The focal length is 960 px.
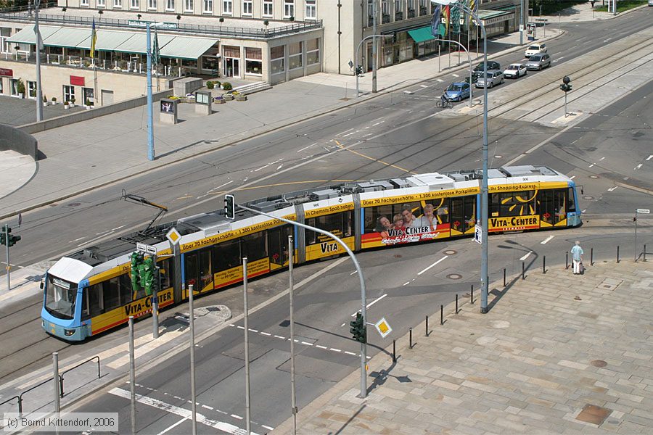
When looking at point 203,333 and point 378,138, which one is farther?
point 378,138

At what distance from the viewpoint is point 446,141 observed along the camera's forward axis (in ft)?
215

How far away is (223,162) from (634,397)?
3632cm

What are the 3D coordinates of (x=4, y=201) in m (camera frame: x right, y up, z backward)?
(-18.05, 0.92, -53.81)

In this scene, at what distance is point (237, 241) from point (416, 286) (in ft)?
25.4

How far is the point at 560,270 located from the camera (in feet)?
138

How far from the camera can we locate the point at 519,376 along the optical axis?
3172cm

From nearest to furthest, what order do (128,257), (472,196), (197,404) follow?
1. (197,404)
2. (128,257)
3. (472,196)

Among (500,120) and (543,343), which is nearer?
(543,343)

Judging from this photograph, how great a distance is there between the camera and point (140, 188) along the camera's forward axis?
55.7 meters

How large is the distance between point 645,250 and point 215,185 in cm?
2429

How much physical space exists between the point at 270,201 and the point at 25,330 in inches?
481

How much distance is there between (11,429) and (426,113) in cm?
5075

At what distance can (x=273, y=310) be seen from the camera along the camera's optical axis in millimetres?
38156

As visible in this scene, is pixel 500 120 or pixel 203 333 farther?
pixel 500 120

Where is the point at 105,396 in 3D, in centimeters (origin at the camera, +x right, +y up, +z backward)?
(-716, -582, -3111)

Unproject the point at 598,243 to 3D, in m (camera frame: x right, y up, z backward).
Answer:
(12.92, -1.26, -45.50)

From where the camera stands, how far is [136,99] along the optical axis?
76.6 m

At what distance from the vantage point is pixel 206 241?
38.8 meters

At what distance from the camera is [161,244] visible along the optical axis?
3734cm

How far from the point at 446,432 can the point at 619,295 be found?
14.2 m

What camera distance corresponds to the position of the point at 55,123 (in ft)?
230

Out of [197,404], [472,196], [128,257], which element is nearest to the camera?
[197,404]
